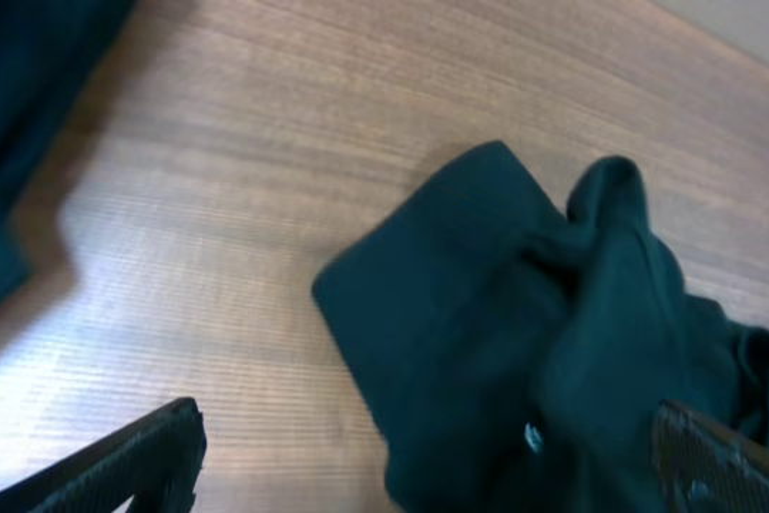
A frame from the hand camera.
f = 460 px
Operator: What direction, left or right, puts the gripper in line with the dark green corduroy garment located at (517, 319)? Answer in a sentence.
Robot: To bring the tool in line with the dark green corduroy garment located at (517, 319), nudge it right.
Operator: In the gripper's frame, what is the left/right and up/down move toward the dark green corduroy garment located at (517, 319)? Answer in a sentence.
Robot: Aligning the claw with the dark green corduroy garment located at (517, 319) in the gripper's frame takes 4.2cm to the right and 5.2cm down.
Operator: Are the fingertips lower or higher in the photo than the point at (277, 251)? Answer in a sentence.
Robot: In the photo, the fingertips appear lower than the point at (277, 251).
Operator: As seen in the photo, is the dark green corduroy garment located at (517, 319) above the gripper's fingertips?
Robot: Yes.
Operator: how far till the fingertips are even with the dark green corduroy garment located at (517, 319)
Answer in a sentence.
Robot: Moving straight along its axis, the tool tip reaches the level of the dark green corduroy garment located at (517, 319) after 11.5cm.
